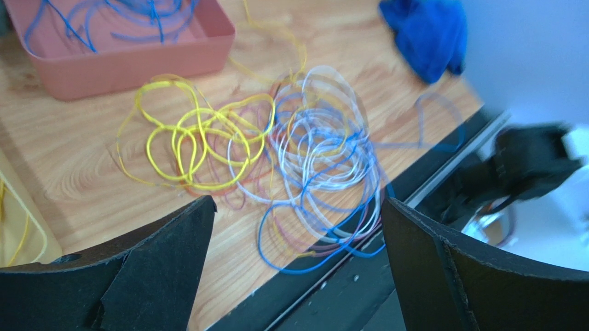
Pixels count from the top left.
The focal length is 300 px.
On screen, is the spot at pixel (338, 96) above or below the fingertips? Above.
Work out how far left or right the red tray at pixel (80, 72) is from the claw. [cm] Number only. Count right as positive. -18.7
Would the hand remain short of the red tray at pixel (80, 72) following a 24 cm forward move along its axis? No.
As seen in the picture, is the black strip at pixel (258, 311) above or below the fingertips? Below.
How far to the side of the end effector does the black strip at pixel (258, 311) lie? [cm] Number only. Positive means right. -3.8
